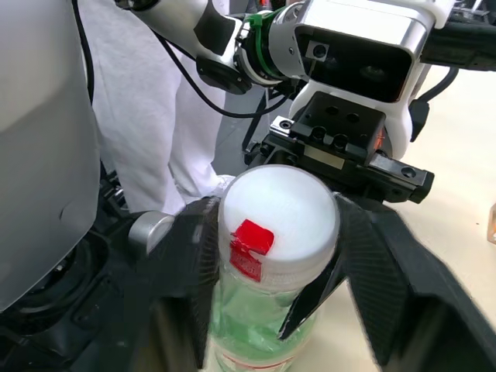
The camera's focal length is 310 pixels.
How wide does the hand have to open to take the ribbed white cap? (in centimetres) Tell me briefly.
The ribbed white cap has a width of 3.5cm.
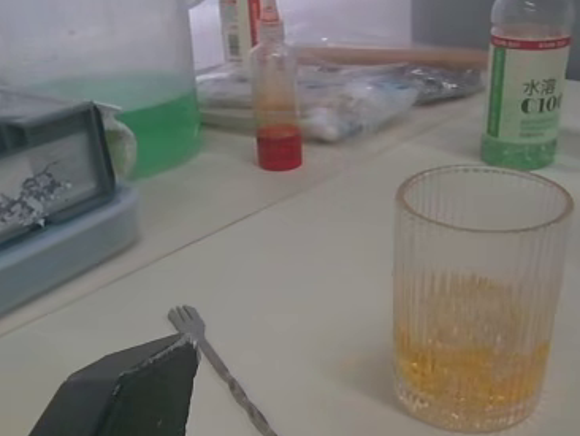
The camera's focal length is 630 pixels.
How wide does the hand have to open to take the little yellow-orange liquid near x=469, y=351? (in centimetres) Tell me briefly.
The little yellow-orange liquid near x=469, y=351 has a width of 6.3cm.
